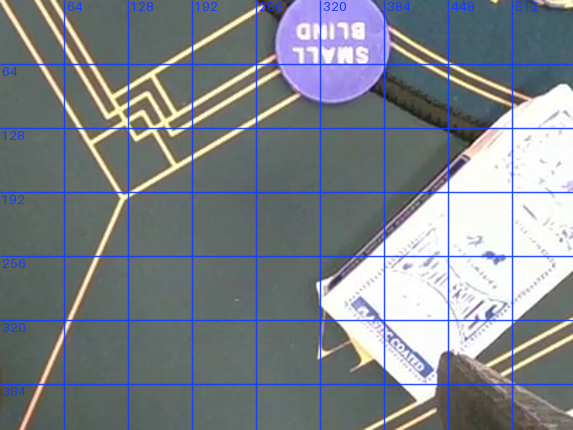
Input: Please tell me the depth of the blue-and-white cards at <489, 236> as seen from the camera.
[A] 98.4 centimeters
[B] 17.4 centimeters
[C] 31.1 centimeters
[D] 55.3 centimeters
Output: [C] 31.1 centimeters
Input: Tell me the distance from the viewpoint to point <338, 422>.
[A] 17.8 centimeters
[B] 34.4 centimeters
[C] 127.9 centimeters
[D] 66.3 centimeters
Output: [B] 34.4 centimeters
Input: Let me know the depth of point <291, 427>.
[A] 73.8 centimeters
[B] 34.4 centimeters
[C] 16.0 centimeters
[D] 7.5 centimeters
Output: [B] 34.4 centimeters
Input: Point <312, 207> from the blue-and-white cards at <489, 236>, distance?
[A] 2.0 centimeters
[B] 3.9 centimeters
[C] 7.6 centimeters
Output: [C] 7.6 centimeters
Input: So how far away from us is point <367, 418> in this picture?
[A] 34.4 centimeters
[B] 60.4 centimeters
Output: [A] 34.4 centimeters
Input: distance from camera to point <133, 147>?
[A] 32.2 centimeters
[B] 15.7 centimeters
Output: [A] 32.2 centimeters
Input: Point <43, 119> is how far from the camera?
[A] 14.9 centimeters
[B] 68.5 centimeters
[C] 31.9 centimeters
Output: [C] 31.9 centimeters
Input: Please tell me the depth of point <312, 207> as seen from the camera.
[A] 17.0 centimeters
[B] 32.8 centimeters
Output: [B] 32.8 centimeters
